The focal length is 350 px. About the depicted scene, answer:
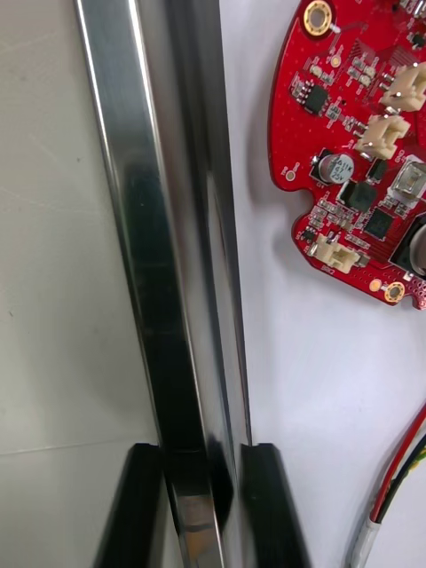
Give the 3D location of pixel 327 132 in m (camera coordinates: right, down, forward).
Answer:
(0.027, -0.034, 0.078)

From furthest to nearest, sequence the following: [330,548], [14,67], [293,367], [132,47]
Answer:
[330,548] → [293,367] → [14,67] → [132,47]

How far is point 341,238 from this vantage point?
8.8 cm

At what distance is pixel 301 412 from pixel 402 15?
0.349 ft

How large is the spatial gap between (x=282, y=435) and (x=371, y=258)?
2.53 inches

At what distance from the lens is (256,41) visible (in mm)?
83

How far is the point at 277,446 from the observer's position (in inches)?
4.59

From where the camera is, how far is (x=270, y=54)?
84 mm

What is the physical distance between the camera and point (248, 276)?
10.0 cm

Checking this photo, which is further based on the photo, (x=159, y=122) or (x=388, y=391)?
(x=388, y=391)

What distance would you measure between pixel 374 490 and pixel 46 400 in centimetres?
11.7

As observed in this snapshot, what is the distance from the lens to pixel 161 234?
70 mm

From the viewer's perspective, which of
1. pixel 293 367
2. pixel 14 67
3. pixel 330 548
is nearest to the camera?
pixel 14 67

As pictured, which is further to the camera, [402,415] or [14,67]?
[402,415]

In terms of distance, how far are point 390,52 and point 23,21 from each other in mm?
85

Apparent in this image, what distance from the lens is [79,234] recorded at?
0.320 ft

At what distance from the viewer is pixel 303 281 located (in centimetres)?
10.1

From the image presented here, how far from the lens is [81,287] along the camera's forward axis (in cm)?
10.2

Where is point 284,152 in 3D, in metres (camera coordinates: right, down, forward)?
(0.018, -0.029, 0.078)

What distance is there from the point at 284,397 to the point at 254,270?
0.142 ft

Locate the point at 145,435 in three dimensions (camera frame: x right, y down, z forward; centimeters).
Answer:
(-2.0, 5.1, 11.6)

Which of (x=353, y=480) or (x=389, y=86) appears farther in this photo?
(x=353, y=480)

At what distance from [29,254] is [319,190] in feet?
0.260
